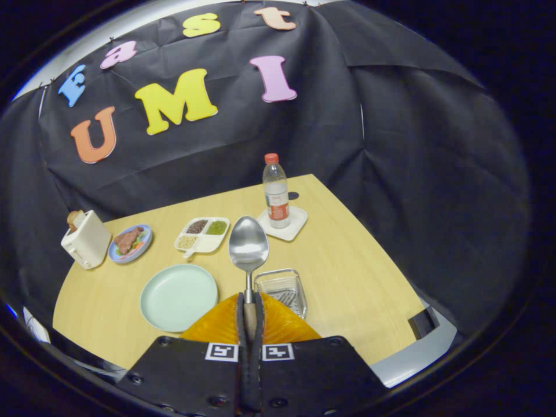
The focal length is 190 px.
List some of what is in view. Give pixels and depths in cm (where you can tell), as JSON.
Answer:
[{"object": "table", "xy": [344, 273], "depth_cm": 36.4}, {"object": "toaster", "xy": [86, 240]}, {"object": "spoon", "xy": [248, 251], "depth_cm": 16.1}, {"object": "coaster", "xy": [284, 223], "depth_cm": 50.6}, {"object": "green plate", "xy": [178, 297], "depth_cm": 32.4}, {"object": "divided snack tray", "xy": [203, 234], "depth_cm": 51.9}]

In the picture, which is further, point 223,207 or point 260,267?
point 223,207

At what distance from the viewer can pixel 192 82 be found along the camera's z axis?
0.585 metres

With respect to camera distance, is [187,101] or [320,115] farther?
[320,115]

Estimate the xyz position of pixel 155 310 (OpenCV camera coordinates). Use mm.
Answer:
(-260, 259, 280)

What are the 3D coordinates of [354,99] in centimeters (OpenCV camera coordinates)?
(41.3, -63.5, 73.7)

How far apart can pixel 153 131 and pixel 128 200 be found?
43.2cm

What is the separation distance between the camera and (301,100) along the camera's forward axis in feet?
2.463

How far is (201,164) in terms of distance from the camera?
81.2cm

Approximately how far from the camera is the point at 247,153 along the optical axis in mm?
847

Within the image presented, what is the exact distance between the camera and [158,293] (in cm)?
32.6

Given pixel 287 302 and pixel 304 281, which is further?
pixel 304 281

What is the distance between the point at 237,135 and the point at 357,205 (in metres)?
0.820

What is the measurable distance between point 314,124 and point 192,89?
2.020 ft

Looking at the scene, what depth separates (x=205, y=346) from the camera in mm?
55

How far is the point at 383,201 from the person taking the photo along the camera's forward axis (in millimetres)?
897

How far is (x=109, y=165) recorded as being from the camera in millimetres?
621

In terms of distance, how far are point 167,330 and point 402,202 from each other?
1027mm
